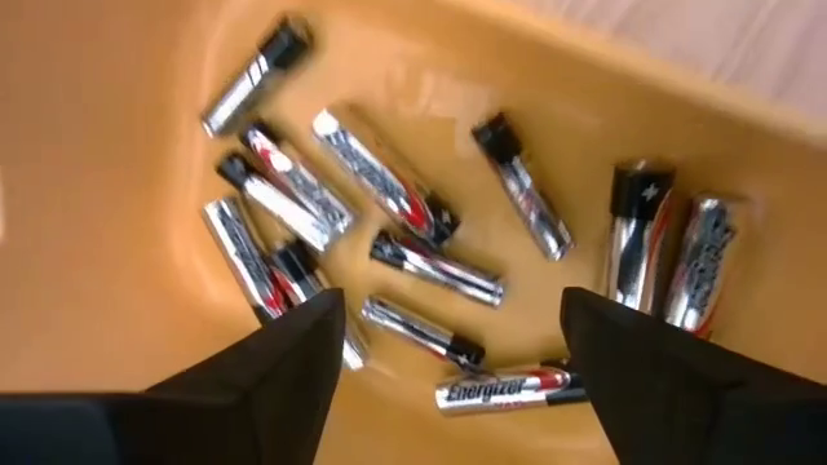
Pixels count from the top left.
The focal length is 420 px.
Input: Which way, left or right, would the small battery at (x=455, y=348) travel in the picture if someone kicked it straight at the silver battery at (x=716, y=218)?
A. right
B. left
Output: A.
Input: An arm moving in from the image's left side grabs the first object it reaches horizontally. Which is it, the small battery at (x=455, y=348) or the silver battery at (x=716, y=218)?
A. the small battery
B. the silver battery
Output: A.
